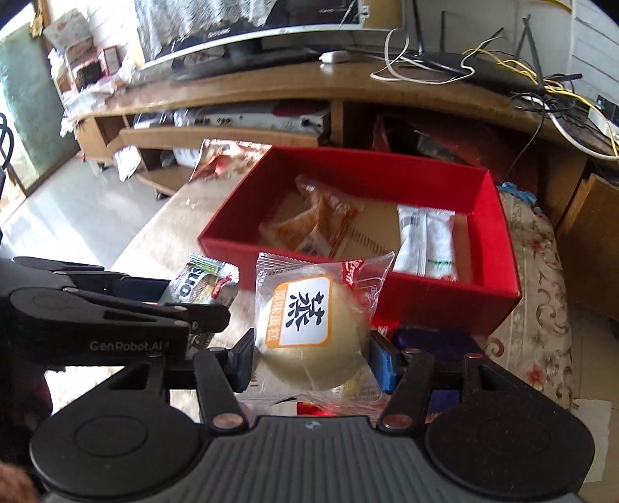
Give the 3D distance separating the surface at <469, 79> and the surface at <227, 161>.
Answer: ~17.6 in
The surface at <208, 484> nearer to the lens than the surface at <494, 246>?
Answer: yes
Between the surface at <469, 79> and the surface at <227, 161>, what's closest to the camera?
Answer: It looks like the surface at <469, 79> is nearer.
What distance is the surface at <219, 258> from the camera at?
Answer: Around 10.2 in.
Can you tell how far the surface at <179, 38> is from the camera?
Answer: About 21.8 in from the camera.
